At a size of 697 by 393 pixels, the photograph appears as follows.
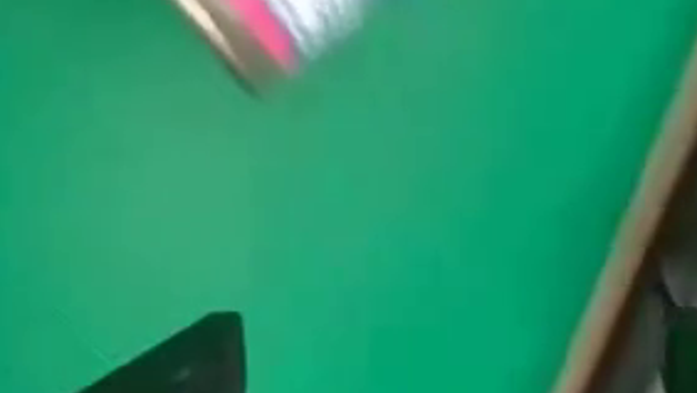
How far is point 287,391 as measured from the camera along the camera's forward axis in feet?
0.947

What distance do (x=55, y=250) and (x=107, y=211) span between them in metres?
0.020

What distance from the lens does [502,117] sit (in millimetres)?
261

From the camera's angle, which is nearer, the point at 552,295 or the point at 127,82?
the point at 127,82

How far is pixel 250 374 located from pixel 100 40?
12.5cm

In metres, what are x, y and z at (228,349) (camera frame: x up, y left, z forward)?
(-0.019, 0.015, 0.101)

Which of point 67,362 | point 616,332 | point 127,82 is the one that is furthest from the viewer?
point 616,332

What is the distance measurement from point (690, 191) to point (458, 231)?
0.084 meters

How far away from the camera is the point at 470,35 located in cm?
24.7

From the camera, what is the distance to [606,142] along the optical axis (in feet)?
0.899

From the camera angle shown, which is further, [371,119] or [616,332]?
[616,332]

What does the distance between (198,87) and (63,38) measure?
3.9cm

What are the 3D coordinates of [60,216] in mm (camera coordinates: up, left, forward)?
(-6, 85, 242)

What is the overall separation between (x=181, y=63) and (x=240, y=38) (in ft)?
0.295

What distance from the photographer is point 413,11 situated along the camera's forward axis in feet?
0.786

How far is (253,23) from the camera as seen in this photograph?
145 millimetres

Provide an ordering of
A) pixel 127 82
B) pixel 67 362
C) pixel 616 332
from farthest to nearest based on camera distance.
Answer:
pixel 616 332
pixel 67 362
pixel 127 82

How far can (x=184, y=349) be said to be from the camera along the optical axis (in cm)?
9.3

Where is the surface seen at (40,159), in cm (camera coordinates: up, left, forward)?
(1.1, 8.8, 23.4)

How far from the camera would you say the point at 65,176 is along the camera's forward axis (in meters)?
0.237

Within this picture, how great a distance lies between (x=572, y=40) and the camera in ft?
0.838

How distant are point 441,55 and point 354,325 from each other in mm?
98

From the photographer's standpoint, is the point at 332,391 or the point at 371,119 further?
the point at 332,391
